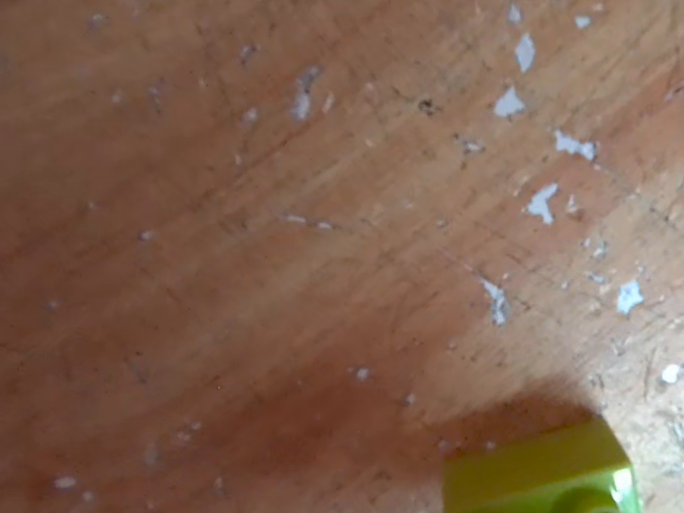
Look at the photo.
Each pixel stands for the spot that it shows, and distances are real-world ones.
point (445, 48) to point (375, 220) dist:
2.9 cm.
sensor-to-point (404, 108) distance:
11.3 cm.
measured distance point (347, 300) to point (137, 324):
3.3 cm.
point (445, 48) z distance from camera:
11.1 cm.
depth reading for point (375, 220):
11.6 cm.
camera-to-point (137, 324) distance:
12.3 cm.
spatial distance point (504, 25) to point (379, 279):
4.5 cm.
